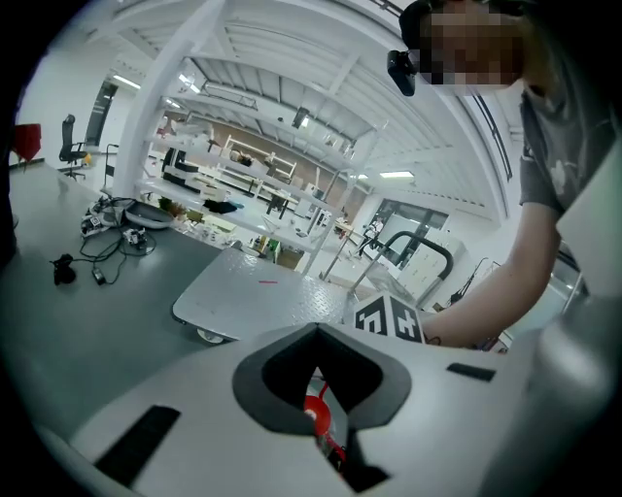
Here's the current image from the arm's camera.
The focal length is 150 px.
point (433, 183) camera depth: 2.946 meters
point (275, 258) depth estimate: 1.700 meters
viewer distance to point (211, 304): 0.535 meters
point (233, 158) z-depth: 1.001 meters
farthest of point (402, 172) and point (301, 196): point (402, 172)
